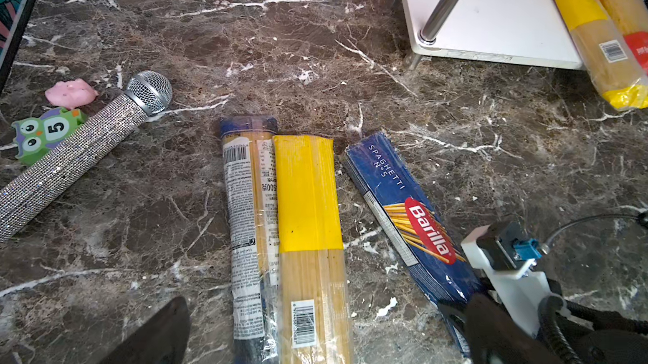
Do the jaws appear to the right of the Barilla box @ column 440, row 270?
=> No
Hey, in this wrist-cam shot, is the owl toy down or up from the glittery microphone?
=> up
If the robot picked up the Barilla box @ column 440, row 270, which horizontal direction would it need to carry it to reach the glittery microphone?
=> left
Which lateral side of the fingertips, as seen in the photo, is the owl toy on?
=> left
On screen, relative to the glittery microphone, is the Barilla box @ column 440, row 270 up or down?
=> down
